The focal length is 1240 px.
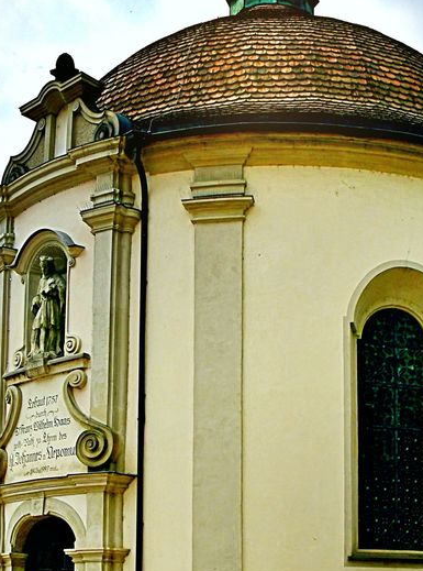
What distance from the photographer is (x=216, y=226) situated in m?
16.3

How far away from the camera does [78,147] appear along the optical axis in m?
17.0

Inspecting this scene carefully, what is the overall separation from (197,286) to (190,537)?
320 cm

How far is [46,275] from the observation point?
17.9m

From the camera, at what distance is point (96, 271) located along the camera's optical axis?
661 inches

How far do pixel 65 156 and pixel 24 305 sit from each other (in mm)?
2345

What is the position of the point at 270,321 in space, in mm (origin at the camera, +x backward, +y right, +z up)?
(-15892, 763, -466)

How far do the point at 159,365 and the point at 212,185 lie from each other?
2.47 m

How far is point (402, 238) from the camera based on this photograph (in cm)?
1653

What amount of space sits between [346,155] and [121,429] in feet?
15.3

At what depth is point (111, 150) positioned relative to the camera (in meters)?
16.7

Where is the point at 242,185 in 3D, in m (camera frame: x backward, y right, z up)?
(-16.22, 0.40, 1.31)

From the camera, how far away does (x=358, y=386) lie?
53.9 ft

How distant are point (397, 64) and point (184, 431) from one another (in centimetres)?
672

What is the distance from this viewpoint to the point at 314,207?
16.3 m

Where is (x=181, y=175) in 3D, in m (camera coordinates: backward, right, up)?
(-16.67, -0.40, 1.48)

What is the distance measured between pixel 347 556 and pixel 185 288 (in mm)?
4002

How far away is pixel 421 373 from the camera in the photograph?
668 inches
